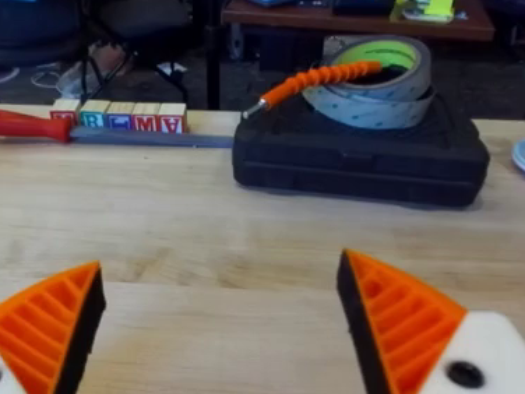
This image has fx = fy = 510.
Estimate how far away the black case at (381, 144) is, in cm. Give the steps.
True size ≈ 22.3 cm
Edge pixels: (236, 130), (488, 155)
Size in pixels = √((488 - 236)² + (155 - 130)²) = 253 px
Depth = focal length · true size / size in pixels = 510 · 22.3 / 253 = 45.0 cm
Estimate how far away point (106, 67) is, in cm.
270.3
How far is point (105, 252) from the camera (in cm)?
43.7
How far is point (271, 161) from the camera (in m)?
0.482
